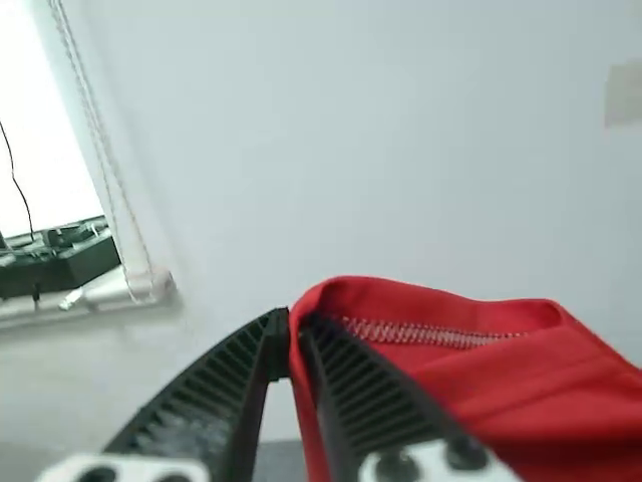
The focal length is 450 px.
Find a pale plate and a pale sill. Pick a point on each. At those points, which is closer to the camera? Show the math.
Pale plate: at (624, 91), depth ~ 45.5 cm
Pale sill: at (89, 296), depth ~ 61.7 cm
Comparison: 45.5 < 61.7
Answer: pale plate
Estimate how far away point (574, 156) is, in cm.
48.3
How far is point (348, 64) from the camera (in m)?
0.495
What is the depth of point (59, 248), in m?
0.663
